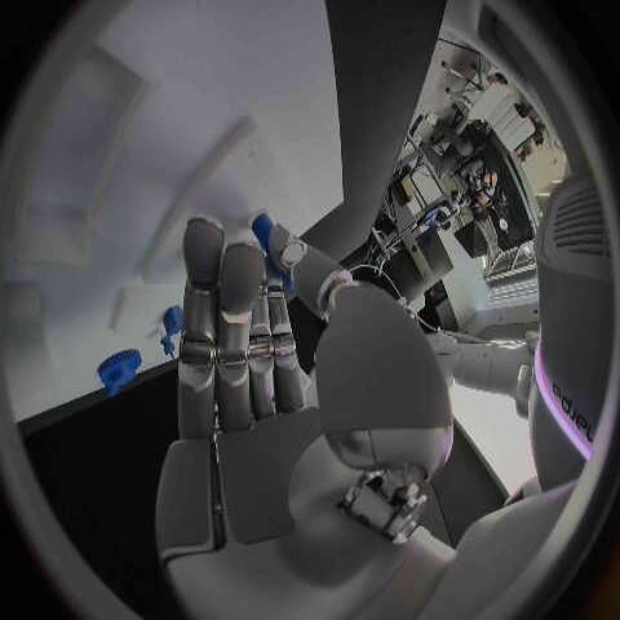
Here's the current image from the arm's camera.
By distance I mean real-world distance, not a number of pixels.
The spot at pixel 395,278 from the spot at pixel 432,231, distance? 39.7 cm
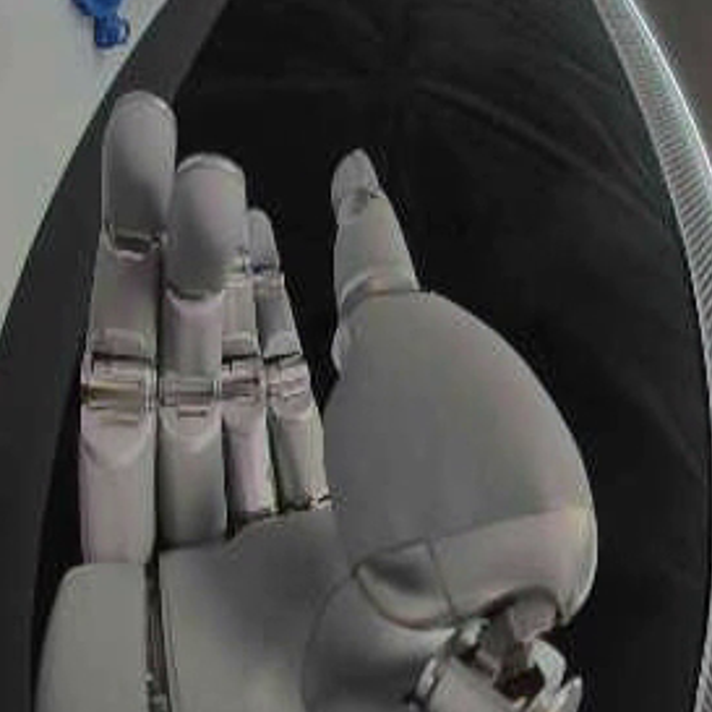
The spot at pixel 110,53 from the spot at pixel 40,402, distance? 21.9 cm
